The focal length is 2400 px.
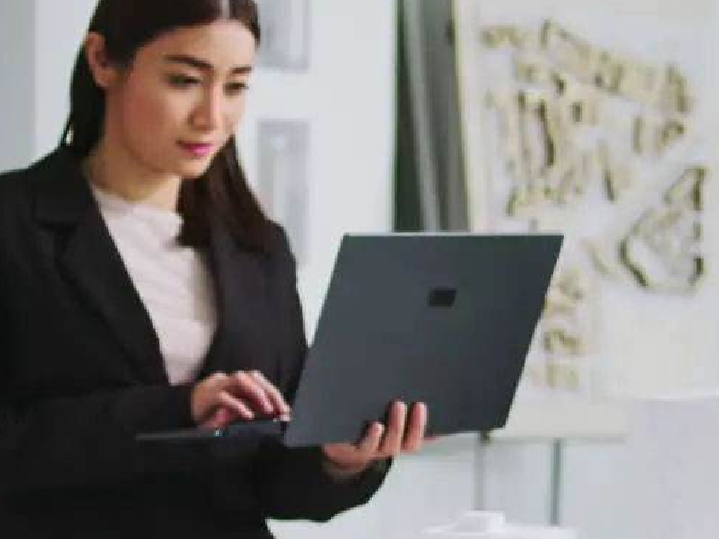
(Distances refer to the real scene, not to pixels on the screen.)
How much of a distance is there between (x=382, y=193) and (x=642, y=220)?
103 centimetres

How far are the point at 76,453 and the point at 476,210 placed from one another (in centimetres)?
365

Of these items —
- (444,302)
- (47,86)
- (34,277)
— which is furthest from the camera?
(47,86)

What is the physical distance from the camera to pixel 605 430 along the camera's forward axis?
6.36 m

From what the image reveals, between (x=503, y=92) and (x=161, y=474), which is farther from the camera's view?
(x=503, y=92)

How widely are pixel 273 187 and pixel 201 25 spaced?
289cm

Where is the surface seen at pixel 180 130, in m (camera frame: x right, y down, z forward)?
(-0.19, -0.15, 2.58)

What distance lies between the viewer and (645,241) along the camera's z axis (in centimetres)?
662

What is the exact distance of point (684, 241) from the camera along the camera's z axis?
22.1 feet

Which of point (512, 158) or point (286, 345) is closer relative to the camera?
point (286, 345)

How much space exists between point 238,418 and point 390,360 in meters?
0.35

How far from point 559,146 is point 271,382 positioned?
3654 millimetres

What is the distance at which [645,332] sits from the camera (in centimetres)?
662

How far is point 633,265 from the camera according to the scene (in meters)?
6.58

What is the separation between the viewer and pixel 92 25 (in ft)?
8.96

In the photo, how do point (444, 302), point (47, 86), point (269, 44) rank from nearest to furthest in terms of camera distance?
point (444, 302) → point (47, 86) → point (269, 44)

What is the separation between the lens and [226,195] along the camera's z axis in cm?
277

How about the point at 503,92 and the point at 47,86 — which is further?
the point at 503,92

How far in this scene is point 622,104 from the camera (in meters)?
6.53

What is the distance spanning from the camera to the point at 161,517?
2590 millimetres

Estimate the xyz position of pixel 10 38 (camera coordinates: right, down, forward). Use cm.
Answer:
(-67, -44, 464)

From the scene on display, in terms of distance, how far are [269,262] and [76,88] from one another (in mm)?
294

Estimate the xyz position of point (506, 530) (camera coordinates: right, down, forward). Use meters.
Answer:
(0.11, 0.19, 1.75)
